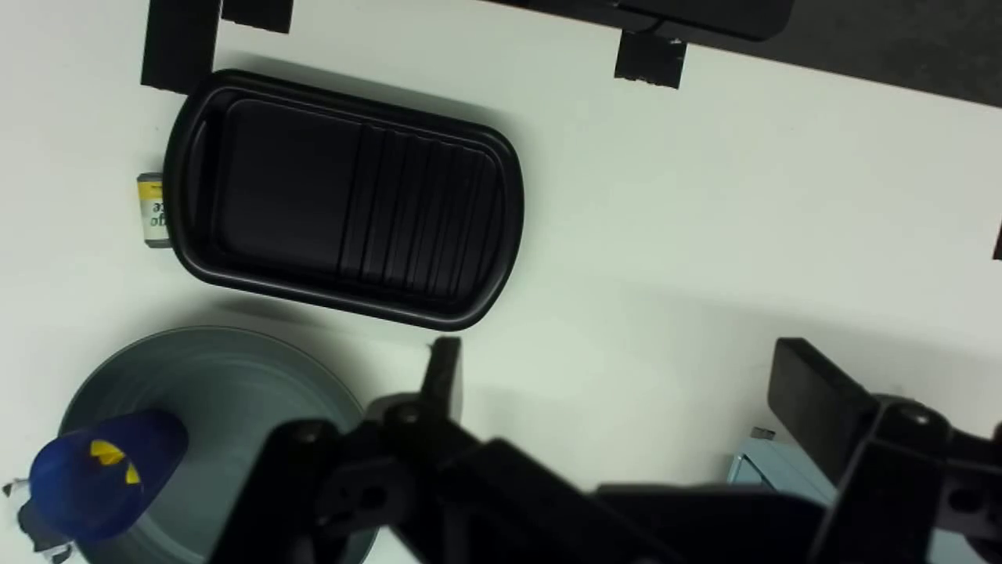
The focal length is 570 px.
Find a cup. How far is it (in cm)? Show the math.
Location: (73, 489)
Edges: (95, 425), (129, 526)
Apparent size = sqrt((129 - 95)^2 + (526 - 425)^2) = 107 px
Actual size: about 7.3 cm
Distance = focal length * actual size / apparent size = 570 * 7.3 / 107 = 38.9 cm
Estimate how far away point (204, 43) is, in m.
0.421
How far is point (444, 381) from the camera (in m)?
0.130
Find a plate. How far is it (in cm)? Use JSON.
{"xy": [243, 392], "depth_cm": 46.0}
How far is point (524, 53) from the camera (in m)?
0.426
